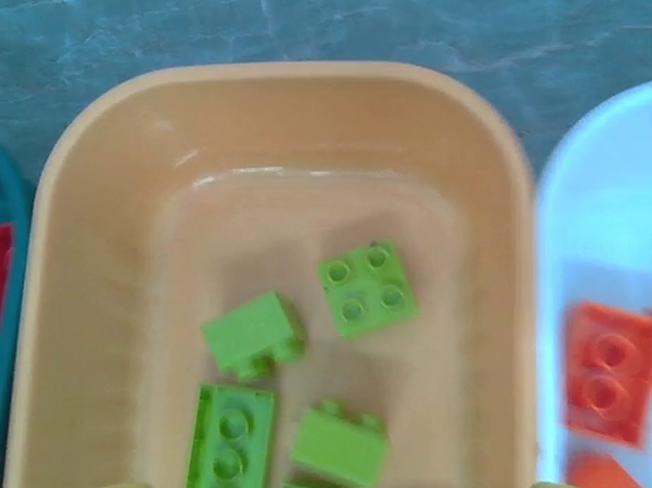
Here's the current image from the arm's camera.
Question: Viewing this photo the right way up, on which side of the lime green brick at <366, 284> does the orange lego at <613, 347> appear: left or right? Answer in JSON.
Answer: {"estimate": "right"}

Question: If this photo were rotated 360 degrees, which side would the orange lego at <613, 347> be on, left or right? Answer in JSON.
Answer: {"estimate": "right"}

